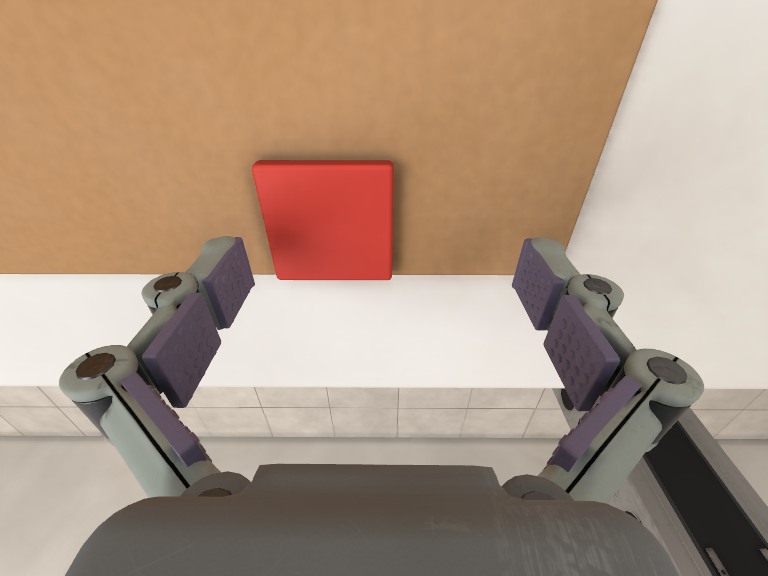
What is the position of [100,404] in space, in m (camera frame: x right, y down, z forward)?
(-0.065, 0.027, 0.080)

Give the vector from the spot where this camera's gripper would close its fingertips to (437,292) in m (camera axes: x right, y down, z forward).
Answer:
(0.029, 0.013, 0.045)

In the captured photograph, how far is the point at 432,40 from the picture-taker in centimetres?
11.6

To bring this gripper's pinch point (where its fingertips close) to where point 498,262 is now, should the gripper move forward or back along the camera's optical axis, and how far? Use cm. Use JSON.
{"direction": "forward", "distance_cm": 2.9}

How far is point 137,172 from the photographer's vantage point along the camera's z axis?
0.469 feet

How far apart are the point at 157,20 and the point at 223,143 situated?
3.9 centimetres

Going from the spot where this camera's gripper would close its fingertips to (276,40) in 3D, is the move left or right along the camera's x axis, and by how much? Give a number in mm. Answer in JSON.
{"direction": "left", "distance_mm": 35}

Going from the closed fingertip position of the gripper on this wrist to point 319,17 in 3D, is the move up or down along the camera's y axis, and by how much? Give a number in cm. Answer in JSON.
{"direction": "up", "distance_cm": 7.6}

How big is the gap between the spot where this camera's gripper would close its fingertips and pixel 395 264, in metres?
0.03

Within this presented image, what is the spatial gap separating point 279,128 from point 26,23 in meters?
0.08

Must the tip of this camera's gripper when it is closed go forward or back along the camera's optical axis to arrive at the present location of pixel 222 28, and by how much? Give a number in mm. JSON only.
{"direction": "back", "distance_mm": 26}

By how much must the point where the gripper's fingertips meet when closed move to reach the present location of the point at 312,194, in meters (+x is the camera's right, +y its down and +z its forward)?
(-0.028, -0.026, 0.000)

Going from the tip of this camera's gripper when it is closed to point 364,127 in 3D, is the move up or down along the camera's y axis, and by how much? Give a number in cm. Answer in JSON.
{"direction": "up", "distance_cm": 5.0}

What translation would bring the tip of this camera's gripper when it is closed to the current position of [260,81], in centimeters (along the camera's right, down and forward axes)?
(-4.3, -6.2, -1.7)

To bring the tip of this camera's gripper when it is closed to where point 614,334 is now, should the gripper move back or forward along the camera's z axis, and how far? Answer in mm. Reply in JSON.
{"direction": "back", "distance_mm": 48}

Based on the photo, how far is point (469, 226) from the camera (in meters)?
0.16

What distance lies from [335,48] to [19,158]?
0.13 metres

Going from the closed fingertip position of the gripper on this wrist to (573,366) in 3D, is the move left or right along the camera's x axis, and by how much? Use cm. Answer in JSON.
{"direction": "right", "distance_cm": 5.4}

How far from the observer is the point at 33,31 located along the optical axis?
0.12 metres

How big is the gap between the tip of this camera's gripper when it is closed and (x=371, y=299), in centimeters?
5.2
